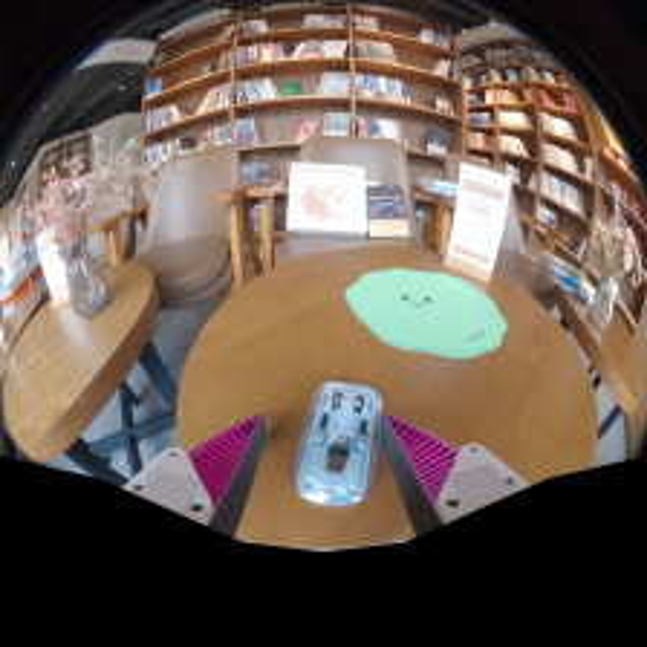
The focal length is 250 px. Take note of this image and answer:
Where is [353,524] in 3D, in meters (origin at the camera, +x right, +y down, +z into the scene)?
(0.021, 0.143, 0.135)

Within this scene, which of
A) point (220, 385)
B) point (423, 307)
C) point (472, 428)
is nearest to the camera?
point (472, 428)

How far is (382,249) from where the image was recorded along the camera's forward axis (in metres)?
0.512

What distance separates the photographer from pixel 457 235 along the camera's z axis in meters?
0.433

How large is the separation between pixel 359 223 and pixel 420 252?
42.7cm

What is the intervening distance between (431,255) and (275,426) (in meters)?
0.471

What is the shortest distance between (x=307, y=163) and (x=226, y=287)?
22.20 inches

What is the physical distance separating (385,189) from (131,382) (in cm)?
132.6

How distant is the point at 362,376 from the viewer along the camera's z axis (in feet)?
0.813

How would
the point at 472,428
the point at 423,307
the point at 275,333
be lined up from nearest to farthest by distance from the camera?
the point at 472,428, the point at 275,333, the point at 423,307

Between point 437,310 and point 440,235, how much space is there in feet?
1.766

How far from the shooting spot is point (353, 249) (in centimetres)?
50.9

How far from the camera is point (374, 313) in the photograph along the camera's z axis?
12.98 inches

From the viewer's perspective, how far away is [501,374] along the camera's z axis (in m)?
0.241

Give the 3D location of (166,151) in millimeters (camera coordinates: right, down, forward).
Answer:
(-1313, -1422, 1395)

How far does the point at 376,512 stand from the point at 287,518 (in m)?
0.065

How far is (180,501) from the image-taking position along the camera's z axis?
0.197 feet

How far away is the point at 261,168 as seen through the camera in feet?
5.228

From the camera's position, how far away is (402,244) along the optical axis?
81.4 cm

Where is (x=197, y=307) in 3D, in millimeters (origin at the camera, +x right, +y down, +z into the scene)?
(-706, -84, 1295)

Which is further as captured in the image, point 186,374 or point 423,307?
point 423,307

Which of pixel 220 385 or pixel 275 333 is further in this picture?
pixel 275 333

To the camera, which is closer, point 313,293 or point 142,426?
point 313,293
